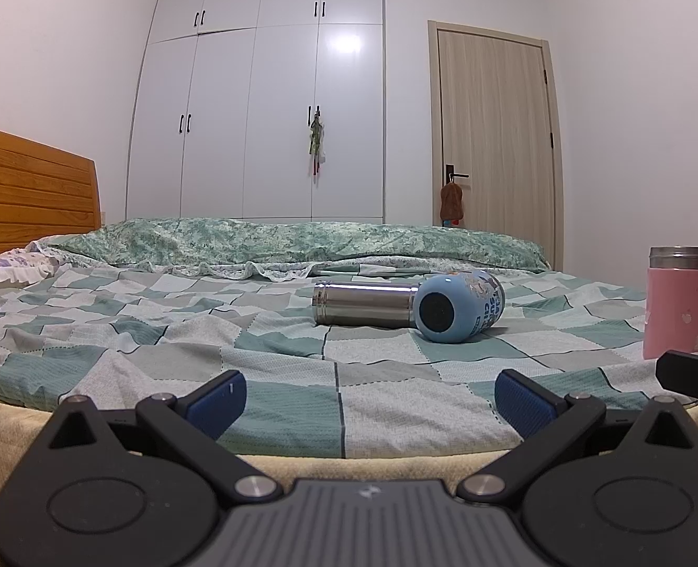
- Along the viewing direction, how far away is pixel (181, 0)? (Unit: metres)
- Around 2.18 meters
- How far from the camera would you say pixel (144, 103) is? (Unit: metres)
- Around 2.26 meters
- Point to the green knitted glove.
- Green knitted glove not visible
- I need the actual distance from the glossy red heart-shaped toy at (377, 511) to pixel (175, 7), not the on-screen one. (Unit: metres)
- Glossy red heart-shaped toy not visible
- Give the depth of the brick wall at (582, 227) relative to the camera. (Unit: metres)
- Brick wall not found
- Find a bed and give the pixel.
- (279, 388)
